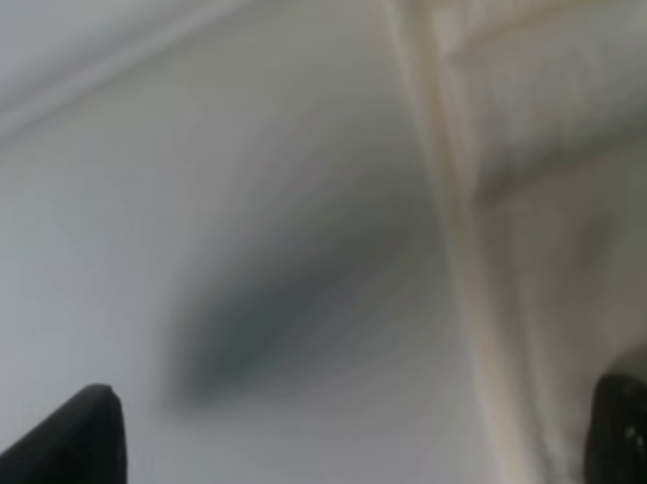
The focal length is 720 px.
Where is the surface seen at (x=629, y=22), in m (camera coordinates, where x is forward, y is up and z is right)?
(0.106, 0.032, 0.045)

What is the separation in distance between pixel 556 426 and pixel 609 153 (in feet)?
0.15

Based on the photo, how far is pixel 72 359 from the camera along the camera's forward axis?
127 millimetres

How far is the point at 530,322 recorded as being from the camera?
0.12 m

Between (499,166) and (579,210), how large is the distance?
0.55 inches

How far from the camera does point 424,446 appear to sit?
133 millimetres

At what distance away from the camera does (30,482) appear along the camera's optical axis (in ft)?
0.26

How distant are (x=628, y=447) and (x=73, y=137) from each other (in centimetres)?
9.3

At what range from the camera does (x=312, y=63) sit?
0.377ft

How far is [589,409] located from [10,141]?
0.10 meters

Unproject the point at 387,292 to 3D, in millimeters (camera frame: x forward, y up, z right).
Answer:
(125, -9, 11)

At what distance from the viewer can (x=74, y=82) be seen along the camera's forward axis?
0.12m

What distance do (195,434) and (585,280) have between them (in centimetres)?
7.2

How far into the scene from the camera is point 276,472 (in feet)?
0.44

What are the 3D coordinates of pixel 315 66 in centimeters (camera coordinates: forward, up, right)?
(11.5, 2.8, -0.1)

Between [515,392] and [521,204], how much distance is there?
32 mm

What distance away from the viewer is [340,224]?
122 mm

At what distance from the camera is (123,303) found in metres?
0.12
